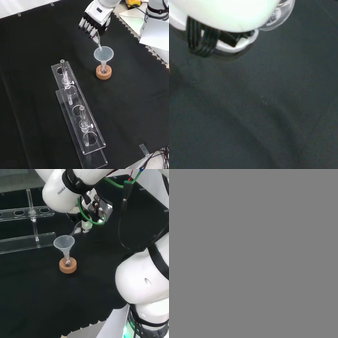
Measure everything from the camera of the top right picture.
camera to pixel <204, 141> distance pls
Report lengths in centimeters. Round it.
28 centimeters
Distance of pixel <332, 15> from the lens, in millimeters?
570 millimeters
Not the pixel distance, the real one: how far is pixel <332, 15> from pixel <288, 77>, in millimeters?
275 millimeters
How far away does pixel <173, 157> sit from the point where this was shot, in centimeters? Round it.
26 centimeters
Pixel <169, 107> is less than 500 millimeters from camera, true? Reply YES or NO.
YES
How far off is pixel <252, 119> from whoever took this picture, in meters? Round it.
0.33 meters
